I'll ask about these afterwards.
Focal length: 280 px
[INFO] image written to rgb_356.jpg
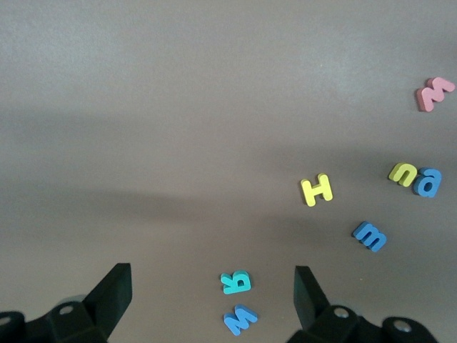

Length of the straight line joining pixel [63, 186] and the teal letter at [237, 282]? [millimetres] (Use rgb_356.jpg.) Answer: 232 millimetres
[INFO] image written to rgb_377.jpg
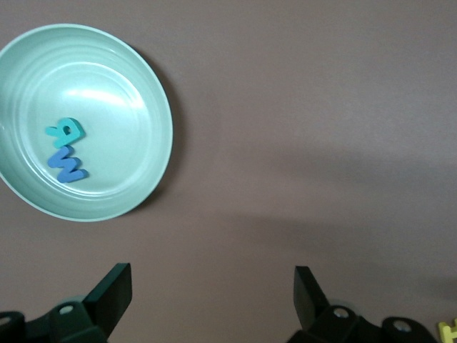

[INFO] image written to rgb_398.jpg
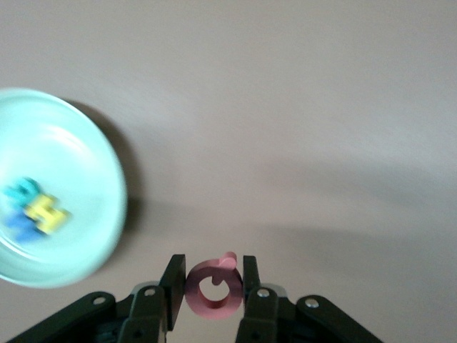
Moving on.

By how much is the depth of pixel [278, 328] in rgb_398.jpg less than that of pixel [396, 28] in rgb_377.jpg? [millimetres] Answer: 179 millimetres
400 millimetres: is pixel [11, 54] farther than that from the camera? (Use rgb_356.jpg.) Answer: No
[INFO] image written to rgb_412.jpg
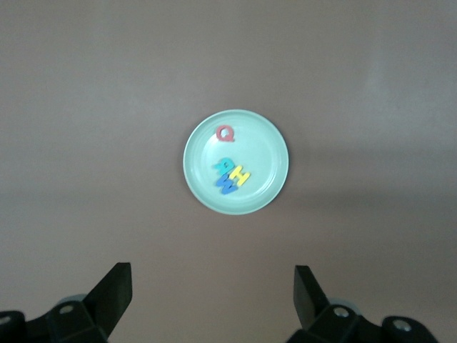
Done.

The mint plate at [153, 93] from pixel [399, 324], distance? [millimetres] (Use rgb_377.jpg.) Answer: 269 millimetres
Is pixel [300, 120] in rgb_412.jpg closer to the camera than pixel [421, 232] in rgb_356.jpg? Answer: No
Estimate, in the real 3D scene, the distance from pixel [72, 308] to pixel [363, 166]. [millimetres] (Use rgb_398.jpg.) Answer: 261 millimetres
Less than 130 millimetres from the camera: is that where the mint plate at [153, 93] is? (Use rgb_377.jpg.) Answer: No
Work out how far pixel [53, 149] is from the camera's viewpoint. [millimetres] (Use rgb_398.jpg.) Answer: 290 millimetres
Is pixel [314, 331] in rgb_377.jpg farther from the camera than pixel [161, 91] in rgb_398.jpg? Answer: No
